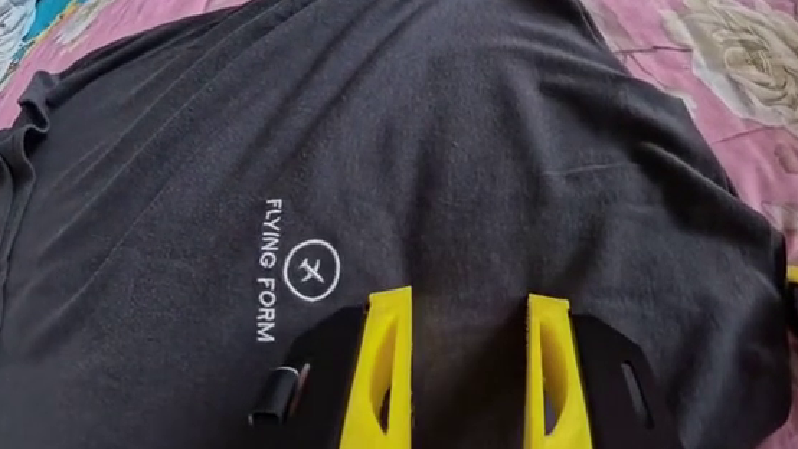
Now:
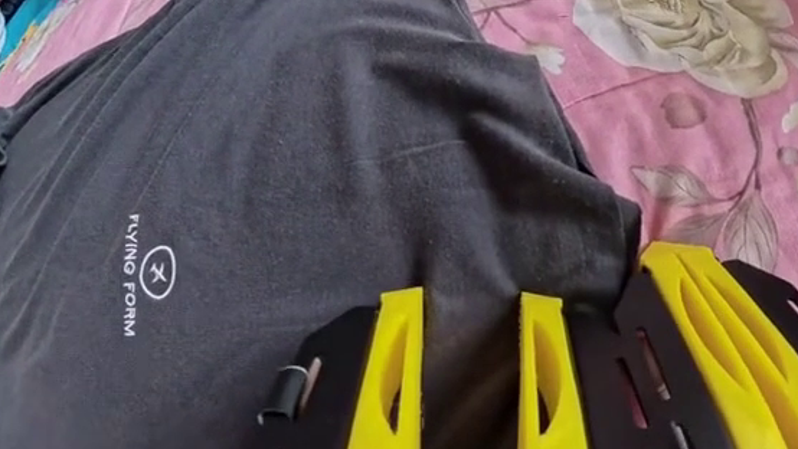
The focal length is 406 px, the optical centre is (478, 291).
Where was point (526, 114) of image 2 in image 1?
[692, 148]
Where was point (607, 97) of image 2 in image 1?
[734, 142]
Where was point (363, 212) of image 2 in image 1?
[560, 220]
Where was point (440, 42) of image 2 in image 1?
[604, 73]
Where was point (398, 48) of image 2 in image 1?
[564, 72]
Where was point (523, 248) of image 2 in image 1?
[698, 260]
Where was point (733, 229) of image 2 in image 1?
out of view
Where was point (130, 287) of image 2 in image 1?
[267, 283]
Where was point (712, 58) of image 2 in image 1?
out of view
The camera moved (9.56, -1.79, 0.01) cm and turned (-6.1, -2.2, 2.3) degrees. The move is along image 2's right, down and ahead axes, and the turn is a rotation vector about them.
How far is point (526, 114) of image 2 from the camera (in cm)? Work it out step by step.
Same point in image 1: (692, 148)
Lens distortion: too large to triangulate
Depth ~ 18.0 cm
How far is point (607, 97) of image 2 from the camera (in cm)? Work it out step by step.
Same point in image 1: (734, 142)
Lens distortion: too large to triangulate
Depth ~ 19.8 cm
